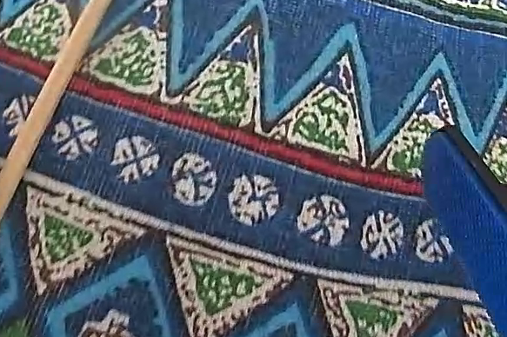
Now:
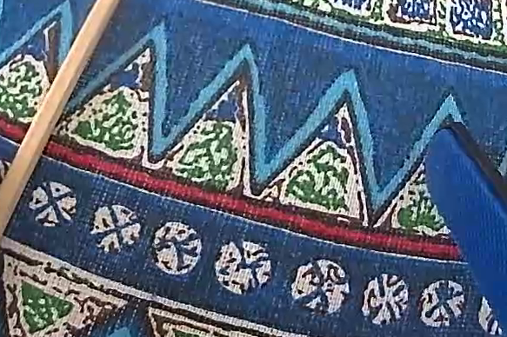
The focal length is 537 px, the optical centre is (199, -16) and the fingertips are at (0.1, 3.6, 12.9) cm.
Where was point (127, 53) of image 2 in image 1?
out of view
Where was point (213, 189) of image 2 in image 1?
[227, 125]
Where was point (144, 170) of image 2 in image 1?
[162, 104]
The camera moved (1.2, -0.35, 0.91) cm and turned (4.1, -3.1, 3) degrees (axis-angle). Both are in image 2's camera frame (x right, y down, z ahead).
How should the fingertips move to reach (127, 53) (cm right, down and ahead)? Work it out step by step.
In image 1: out of view, so can't triangulate
Depth by eye ≈ 13.2 cm
Right of the camera = (x - centre x) · depth / focal length = (127 - 199) · 13.2 / 537 = -1.8 cm
Down from the camera = (y - centre y) · depth / focal length = (53 - (-16)) · 13.2 / 537 = 1.7 cm
From the fingertips = (right, down, depth) - fingertips = (-1.8, 1.7, 13.2) - (0.1, 3.6, 12.9) = (-1.9, -1.9, 0.3) cm
Between the fingers? maybe
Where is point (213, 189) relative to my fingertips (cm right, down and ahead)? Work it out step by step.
In image 1: (227, 125)
Lens distortion: noticeable, but triangulation still works here
With the camera's turn undone = (227, 125) rotated by (-4.1, 3.1, -3) degrees = (266, 165)
Shift in x = 266 - 213 = 53 px
Pixels from centre = 266 - 199 = 67 px
Depth = (focal length · move right - pixels from centre · move ahead) / shift = (537 · 1.2 - 67 · 0.91) / 53 = (644.4 - 60.97) / 53 = 583.43 / 53 = 11.0 cm
Right of the camera ≈ 0.3 cm
Down from the camera ≈ 4.5 cm
From the fingertips = (right, down, depth) - fingertips = (0.3, 4.5, 11.0) - (0.1, 3.6, 12.9) = (0.2, 0.9, -1.9) cm
Between the fingers? yes
